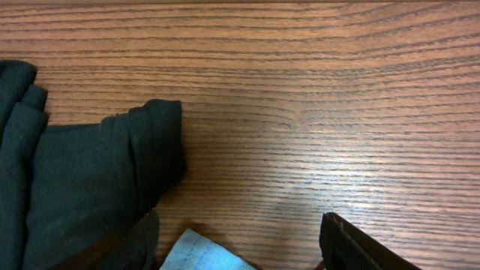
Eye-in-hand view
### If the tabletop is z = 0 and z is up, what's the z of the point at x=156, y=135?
Around 1.5 cm.

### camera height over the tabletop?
Around 14.1 cm.

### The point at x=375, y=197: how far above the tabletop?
Around 0.0 cm.

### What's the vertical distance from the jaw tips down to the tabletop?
Around 4.1 cm.

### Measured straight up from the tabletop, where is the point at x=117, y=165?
Around 1.7 cm.

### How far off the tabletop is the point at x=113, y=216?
Around 1.6 cm.

